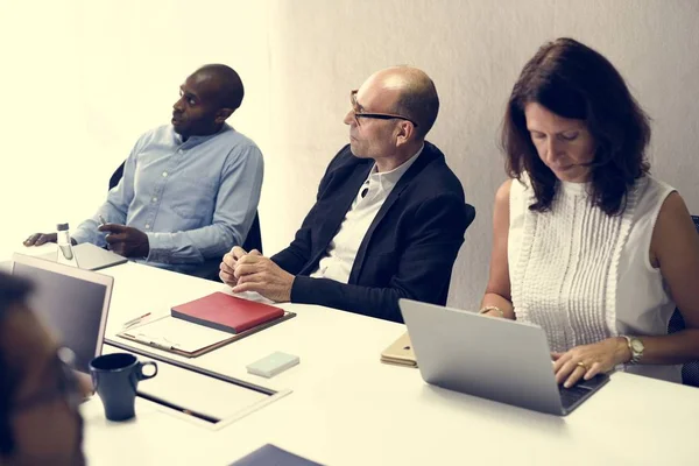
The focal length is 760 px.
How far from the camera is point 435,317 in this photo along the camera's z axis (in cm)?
135

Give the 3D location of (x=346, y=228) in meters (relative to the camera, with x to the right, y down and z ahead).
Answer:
(-0.01, -0.01, 2.41)

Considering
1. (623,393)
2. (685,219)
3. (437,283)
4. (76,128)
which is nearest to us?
(623,393)

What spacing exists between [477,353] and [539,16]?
5.43ft

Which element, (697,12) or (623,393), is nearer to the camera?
(623,393)

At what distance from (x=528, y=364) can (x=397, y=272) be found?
3.06ft

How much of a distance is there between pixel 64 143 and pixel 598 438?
365 centimetres

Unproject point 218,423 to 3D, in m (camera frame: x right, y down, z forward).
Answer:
(-0.23, 0.33, 1.31)

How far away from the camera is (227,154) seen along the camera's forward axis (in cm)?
282

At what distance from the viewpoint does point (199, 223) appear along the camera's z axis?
284 cm

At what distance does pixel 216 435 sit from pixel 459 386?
0.46m

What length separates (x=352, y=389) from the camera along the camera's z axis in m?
1.44

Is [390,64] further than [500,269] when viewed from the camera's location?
Yes

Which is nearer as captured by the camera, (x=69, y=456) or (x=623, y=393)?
(x=69, y=456)

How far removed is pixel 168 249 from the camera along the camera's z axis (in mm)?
2609

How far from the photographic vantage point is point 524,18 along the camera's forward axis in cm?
265

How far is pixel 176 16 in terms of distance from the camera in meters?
3.82

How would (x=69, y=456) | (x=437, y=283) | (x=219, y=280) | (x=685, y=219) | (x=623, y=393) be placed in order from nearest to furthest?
(x=69, y=456), (x=623, y=393), (x=685, y=219), (x=437, y=283), (x=219, y=280)

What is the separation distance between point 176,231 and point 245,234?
0.27 m

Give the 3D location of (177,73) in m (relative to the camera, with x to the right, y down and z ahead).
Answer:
(-0.88, -0.82, 3.89)

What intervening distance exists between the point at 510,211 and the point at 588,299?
1.06ft

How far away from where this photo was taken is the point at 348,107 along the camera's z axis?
321 cm

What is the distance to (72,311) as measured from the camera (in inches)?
53.4
